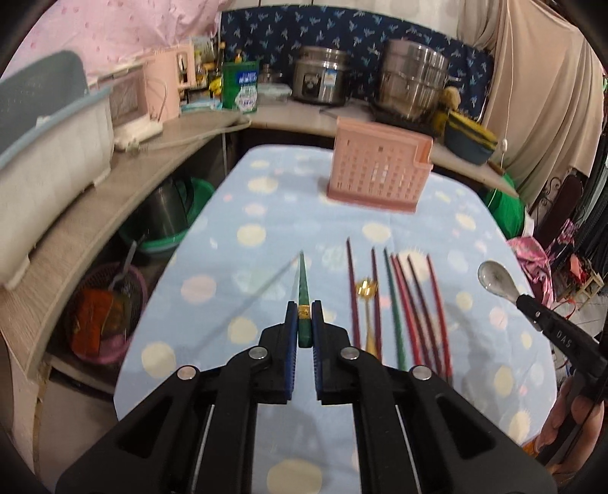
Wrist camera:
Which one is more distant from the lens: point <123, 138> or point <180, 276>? Point <123, 138>
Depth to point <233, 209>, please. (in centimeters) Around 39.4 cm
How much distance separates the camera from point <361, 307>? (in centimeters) Around 28.5 cm
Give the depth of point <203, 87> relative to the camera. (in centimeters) Around 70.5 cm
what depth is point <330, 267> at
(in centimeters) Around 32.6 cm
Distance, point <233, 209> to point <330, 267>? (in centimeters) Around 19.7 cm
